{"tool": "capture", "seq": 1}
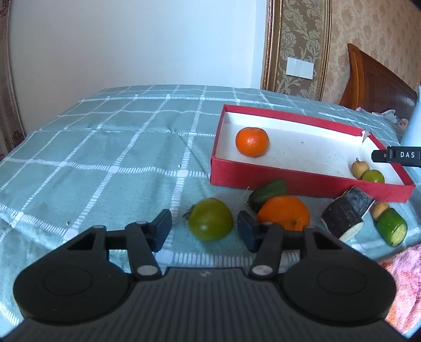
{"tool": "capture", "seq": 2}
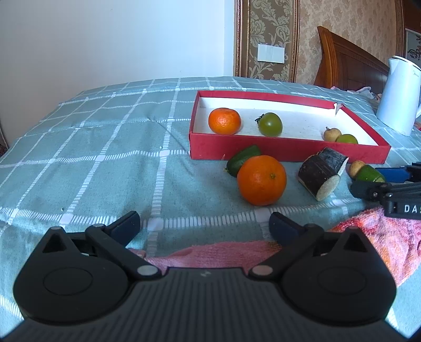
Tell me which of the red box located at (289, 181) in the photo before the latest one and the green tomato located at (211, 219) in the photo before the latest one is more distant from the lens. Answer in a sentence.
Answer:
Depth comparison of the red box located at (289, 181) in the photo before the latest one and the green tomato located at (211, 219) in the photo before the latest one: the farther is the red box.
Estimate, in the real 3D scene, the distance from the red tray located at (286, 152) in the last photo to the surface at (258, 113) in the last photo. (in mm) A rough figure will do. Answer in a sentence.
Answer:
The red tray located at (286, 152) in the last photo and the surface at (258, 113) in the last photo sit about 153 millimetres from each other.
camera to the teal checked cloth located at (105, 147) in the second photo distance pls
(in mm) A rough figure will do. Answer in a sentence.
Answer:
The camera is separated from the teal checked cloth located at (105, 147) in the second photo by 250 millimetres.
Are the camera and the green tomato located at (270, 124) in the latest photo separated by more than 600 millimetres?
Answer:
no
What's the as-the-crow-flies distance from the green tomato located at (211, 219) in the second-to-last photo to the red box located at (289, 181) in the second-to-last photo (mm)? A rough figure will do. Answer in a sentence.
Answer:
The distance separating the green tomato located at (211, 219) in the second-to-last photo and the red box located at (289, 181) in the second-to-last photo is roughly 99 millimetres.
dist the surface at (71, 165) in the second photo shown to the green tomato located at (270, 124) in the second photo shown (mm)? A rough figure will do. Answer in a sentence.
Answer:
The distance from the surface at (71, 165) in the second photo shown to the green tomato located at (270, 124) in the second photo shown is 272 millimetres.
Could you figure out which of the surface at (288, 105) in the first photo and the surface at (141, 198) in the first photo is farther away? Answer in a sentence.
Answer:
Between the surface at (288, 105) in the first photo and the surface at (141, 198) in the first photo, the one lying at greater depth is the surface at (288, 105) in the first photo.
